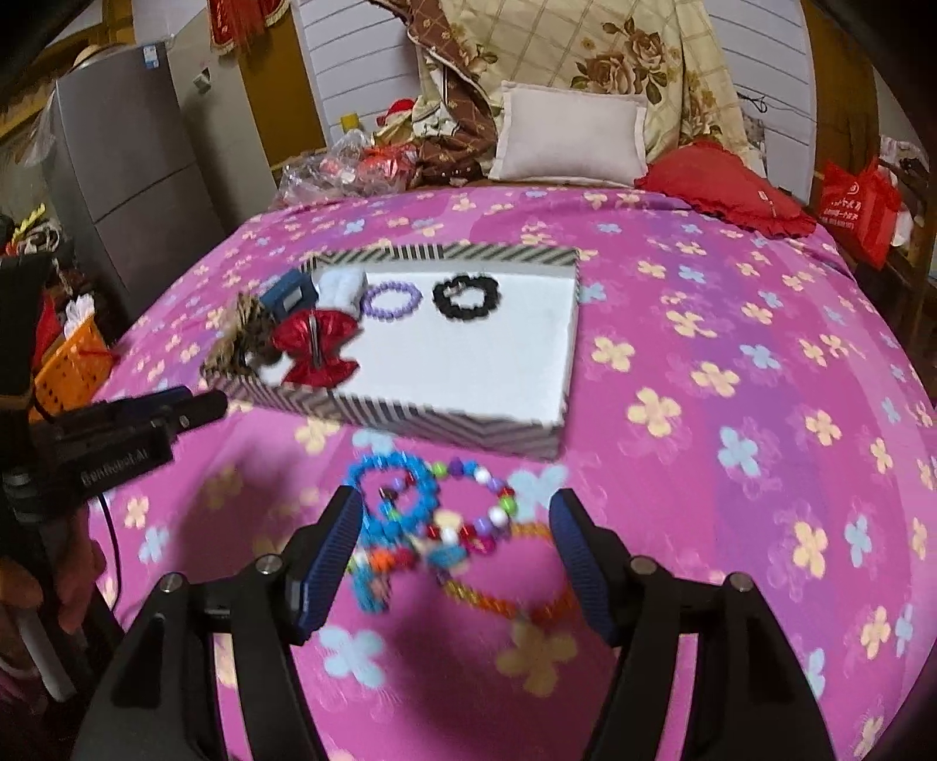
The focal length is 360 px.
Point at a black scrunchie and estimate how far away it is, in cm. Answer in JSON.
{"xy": [447, 289], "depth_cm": 33.9}
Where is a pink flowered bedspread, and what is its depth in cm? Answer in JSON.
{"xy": [753, 421], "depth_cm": 19.6}
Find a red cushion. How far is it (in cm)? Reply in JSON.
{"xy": [710, 178], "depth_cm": 47.3}
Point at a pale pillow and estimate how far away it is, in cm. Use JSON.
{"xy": [557, 136], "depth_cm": 69.9}
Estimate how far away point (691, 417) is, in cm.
21.2
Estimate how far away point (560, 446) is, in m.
0.22
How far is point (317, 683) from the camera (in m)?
0.14
